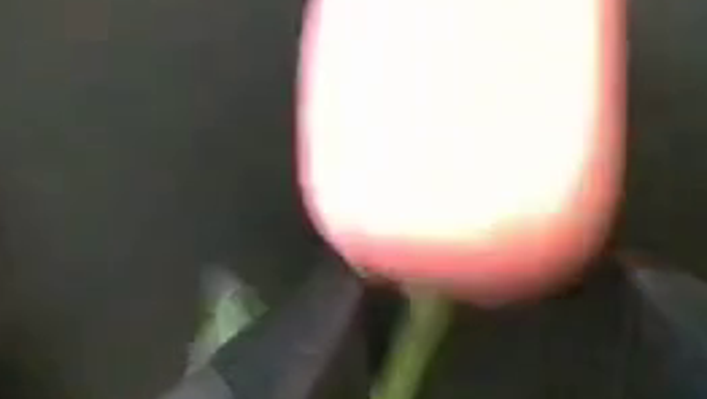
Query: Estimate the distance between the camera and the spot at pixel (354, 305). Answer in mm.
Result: 87
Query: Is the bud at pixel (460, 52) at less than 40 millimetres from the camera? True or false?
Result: false
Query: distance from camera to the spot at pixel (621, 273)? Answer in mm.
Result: 99
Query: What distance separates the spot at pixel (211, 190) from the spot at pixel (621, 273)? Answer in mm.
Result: 52
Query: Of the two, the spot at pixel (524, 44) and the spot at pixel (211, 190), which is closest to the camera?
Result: spot at pixel (524, 44)
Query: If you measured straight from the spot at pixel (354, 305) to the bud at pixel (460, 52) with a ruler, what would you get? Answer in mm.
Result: 27
